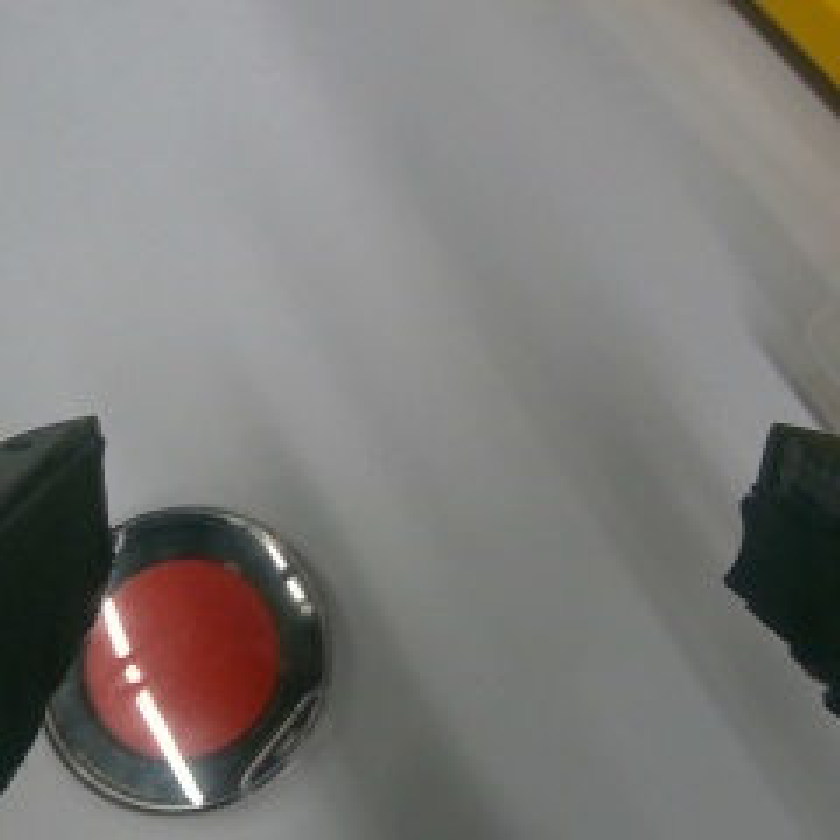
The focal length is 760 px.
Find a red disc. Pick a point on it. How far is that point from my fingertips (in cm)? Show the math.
Where the fingertips would meet: at (409, 463), depth ≈ 11.2 cm
Red disc: at (183, 642), depth ≈ 16.0 cm
Forward = object depth - fingertip depth = 16.0 - 11.2 = 4.8 cm
Right of the fingertips ≈ -4.4 cm
Down from the fingertips ≈ 4.1 cm
Distance = sqrt(forward^2 + right^2 + down^2) = sqrt(4.8^2 + (-4.4)^2 + 4.1^2) = 7.7 cm
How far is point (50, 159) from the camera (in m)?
0.207
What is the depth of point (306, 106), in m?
0.217
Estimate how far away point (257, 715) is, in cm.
15.7
